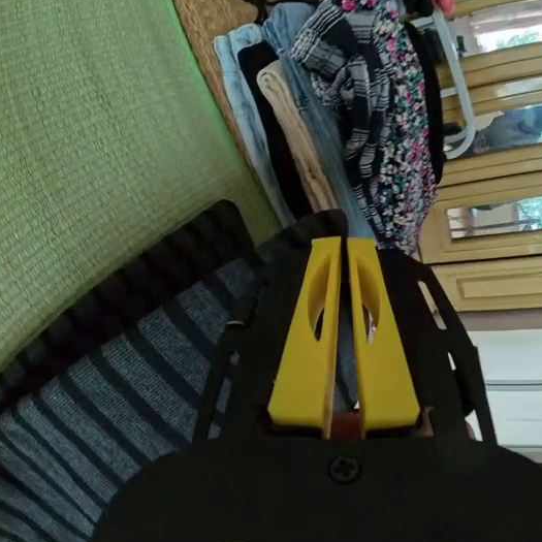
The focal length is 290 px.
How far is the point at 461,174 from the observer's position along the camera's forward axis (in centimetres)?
93.8

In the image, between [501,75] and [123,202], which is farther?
[501,75]

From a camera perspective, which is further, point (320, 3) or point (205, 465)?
point (320, 3)

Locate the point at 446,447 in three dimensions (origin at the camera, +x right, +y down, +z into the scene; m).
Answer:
(0.033, 0.037, 0.045)

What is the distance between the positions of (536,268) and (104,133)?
4.807 feet

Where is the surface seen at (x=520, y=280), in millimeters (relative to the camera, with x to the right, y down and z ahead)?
(1118, 61, 980)

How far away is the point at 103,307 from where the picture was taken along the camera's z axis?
20.3 cm

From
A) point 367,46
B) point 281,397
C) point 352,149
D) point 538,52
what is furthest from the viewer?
point 538,52

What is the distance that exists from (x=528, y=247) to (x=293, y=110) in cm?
122.1

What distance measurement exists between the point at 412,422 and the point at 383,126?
0.258 metres

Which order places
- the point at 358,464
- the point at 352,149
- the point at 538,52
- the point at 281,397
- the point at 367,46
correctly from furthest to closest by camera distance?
the point at 538,52 > the point at 352,149 > the point at 367,46 > the point at 281,397 > the point at 358,464

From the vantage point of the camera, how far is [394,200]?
300mm

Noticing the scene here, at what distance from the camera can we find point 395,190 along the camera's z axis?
0.285 meters

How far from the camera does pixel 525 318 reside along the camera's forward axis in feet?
3.378

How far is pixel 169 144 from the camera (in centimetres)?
26.3

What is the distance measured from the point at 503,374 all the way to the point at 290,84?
186.7cm

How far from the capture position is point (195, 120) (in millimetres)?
283

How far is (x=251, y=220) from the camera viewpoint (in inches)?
13.19

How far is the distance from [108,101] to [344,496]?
0.302 meters

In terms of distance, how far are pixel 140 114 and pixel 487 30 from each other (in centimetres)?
110.3

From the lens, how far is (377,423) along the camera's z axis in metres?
0.060

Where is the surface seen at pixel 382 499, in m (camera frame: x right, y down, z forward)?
(0.018, 0.043, 0.041)

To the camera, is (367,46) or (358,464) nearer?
(358,464)
